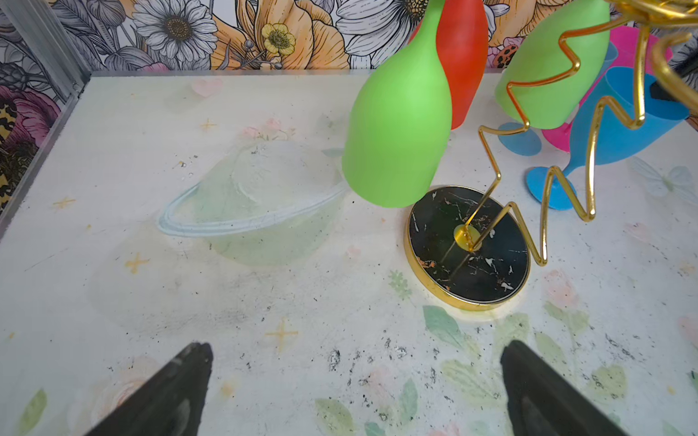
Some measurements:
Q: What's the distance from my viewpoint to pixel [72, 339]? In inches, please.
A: approx. 12.6 in
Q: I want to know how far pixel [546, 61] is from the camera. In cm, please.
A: approx. 27.5 cm
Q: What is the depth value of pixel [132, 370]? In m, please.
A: approx. 0.312 m
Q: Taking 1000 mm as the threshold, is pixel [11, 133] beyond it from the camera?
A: nope
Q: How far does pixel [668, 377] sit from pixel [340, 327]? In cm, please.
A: approx. 35.8 cm
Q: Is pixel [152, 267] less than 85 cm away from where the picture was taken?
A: yep
